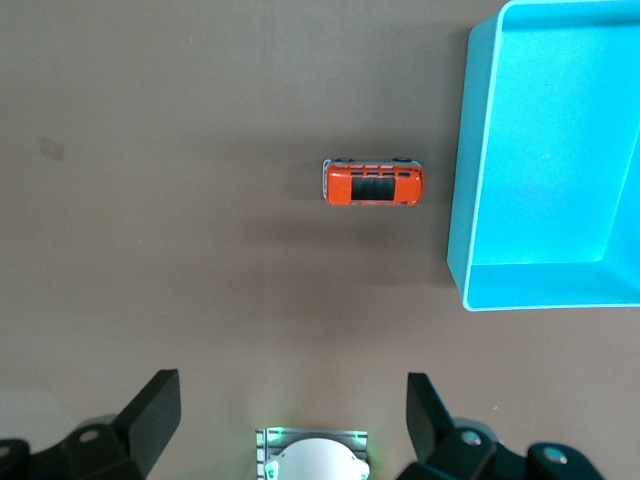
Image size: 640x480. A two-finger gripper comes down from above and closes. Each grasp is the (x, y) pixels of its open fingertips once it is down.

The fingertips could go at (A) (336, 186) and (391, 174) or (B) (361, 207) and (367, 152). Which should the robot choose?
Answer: B

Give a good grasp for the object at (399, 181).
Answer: [[372, 206], [374, 155]]

